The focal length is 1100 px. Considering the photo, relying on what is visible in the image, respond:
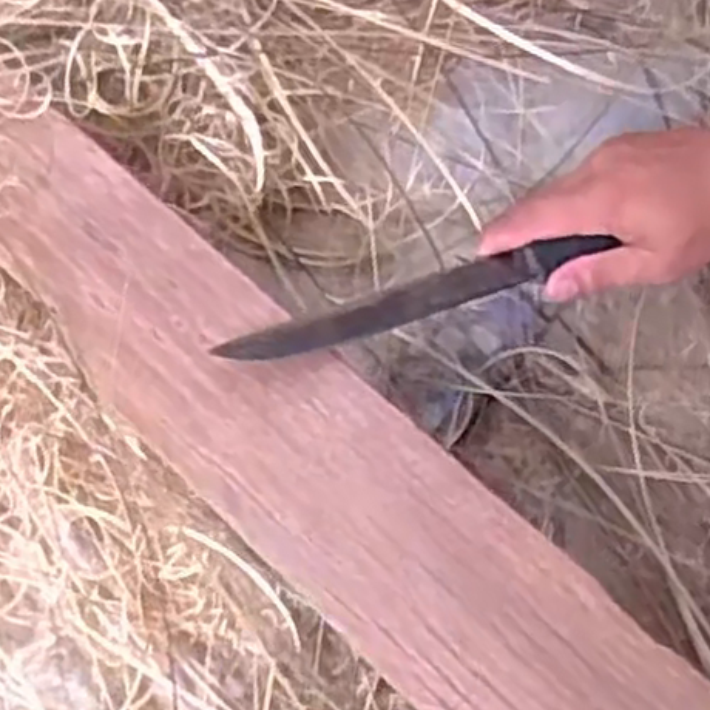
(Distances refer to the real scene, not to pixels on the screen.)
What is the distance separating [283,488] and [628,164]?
0.26m

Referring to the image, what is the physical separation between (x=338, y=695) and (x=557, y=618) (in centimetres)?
15.9

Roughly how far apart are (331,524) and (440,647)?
0.271 ft

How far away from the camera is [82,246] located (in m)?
0.64

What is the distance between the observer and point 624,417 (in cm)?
65.4

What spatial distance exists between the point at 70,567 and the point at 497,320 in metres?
0.30

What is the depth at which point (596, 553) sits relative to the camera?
646 millimetres

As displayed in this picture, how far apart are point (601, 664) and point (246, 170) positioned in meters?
0.35

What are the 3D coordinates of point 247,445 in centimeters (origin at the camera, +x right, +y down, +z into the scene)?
(-5.7, 4.8, 59.0)

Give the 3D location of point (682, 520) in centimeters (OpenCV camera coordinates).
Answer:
(18.7, 9.4, 63.8)

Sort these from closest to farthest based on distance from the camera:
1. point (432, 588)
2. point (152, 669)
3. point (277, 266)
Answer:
point (432, 588), point (152, 669), point (277, 266)

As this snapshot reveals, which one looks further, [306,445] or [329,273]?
[329,273]

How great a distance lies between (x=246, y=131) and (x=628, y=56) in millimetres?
239

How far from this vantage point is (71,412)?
0.67m

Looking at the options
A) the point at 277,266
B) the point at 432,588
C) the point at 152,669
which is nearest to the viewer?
the point at 432,588

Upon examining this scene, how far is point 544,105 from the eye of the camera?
692 millimetres

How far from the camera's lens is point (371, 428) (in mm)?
584

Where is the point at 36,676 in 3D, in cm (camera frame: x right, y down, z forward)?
(-19.5, 19.6, 68.4)

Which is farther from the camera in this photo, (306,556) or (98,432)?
(98,432)

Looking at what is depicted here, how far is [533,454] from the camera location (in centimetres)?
65.7

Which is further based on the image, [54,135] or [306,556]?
[54,135]

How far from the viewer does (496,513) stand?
0.56m

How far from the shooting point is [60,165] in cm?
65.0
